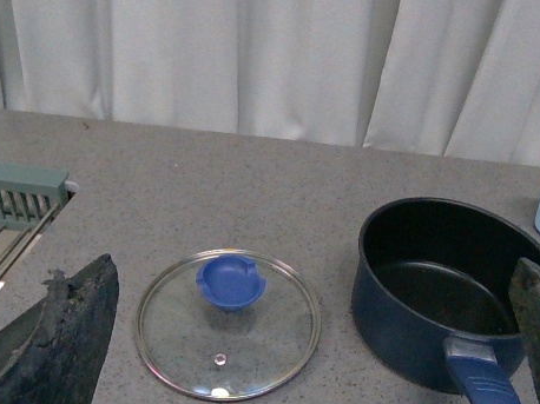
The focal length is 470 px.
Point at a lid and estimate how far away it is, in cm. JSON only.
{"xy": [216, 352], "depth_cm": 40.4}
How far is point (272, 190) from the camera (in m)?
0.620
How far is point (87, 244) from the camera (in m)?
0.514
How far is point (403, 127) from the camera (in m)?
0.702
